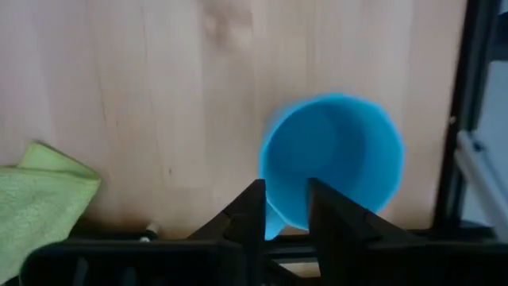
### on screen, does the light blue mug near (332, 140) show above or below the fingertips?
Above

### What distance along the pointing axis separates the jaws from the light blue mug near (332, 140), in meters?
0.126 m

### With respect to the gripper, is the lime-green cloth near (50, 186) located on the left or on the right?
Left

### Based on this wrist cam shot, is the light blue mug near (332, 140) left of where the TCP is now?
No

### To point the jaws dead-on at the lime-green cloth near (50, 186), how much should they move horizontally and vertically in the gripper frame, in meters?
Left: 0.191 m, down: 0.054 m

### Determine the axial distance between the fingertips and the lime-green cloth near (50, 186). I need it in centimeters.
10.0 cm

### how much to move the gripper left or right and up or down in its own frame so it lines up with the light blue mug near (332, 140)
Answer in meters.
Right: 0.059 m, down: 0.020 m

